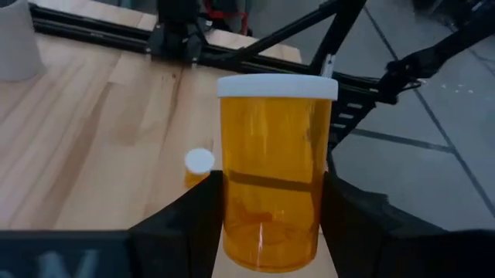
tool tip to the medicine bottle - 2.4 cm
